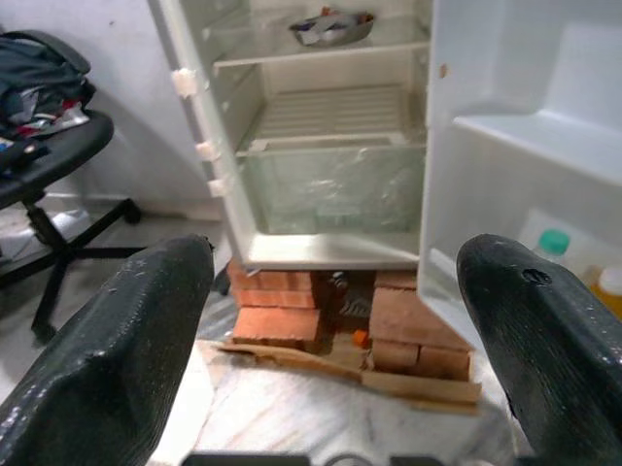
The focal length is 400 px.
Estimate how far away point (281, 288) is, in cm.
95.9
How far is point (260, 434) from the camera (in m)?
0.833
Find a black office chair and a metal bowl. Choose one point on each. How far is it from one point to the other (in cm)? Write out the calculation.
Black office chair: at (48, 164), depth ≈ 94.1 cm
Metal bowl: at (330, 27), depth ≈ 66.6 cm
Offset in the image plane ≈ 68.5 cm
Depth offset = 94.1 - 66.6 = 27.5 cm
Distance = √(offset in the image plane² + depth offset²) = √(68.5² + 27.5²) = 73.8 cm
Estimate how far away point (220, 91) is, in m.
0.743
